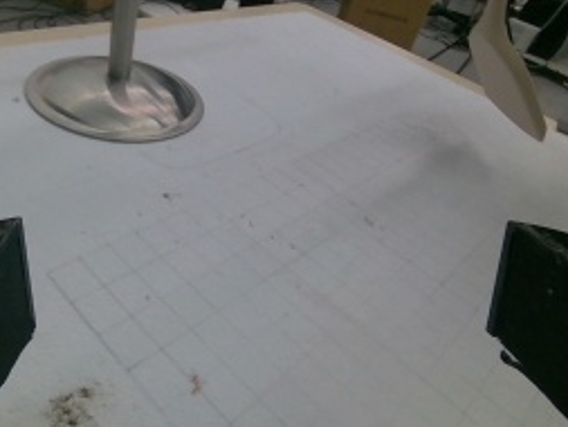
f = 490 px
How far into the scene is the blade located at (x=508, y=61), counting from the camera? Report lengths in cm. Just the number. 42.6
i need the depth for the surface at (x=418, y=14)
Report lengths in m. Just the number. 2.673
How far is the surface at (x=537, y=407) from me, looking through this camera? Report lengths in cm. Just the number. 28.1
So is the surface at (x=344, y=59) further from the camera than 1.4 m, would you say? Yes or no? no
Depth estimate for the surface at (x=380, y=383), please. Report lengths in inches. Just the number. 10.2
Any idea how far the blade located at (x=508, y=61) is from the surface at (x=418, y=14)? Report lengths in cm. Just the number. 248.0
